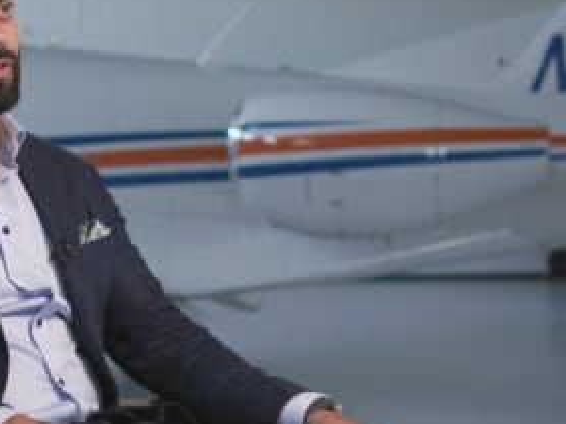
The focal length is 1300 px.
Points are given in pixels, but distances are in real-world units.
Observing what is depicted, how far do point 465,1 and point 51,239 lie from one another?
1782 cm

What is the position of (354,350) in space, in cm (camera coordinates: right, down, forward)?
(55, 106, 989)

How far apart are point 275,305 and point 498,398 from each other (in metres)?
7.18

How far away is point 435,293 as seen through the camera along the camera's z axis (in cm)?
1687

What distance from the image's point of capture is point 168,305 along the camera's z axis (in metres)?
2.25

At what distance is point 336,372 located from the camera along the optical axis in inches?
336

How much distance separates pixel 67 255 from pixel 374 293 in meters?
14.9

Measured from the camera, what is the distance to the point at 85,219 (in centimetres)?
214

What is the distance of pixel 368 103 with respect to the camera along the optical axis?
7.19 meters

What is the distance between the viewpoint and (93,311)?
2.06 metres

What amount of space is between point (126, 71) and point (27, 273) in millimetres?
5845

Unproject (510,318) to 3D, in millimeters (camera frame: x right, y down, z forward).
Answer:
(2259, 1060, 12980)

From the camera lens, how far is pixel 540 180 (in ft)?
24.0

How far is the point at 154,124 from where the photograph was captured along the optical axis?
767cm

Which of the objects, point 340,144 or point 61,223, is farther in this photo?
point 340,144

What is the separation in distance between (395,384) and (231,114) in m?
1.92

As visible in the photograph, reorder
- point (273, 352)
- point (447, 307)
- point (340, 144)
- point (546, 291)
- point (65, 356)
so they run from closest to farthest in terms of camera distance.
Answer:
point (65, 356) → point (340, 144) → point (273, 352) → point (447, 307) → point (546, 291)

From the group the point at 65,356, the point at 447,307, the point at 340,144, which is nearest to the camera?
the point at 65,356

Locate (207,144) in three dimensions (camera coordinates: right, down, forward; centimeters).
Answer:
(-45, -40, 769)

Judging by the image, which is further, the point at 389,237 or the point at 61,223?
the point at 389,237

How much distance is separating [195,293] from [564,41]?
2622 millimetres

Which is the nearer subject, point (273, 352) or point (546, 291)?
point (273, 352)

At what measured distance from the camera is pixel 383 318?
1288cm
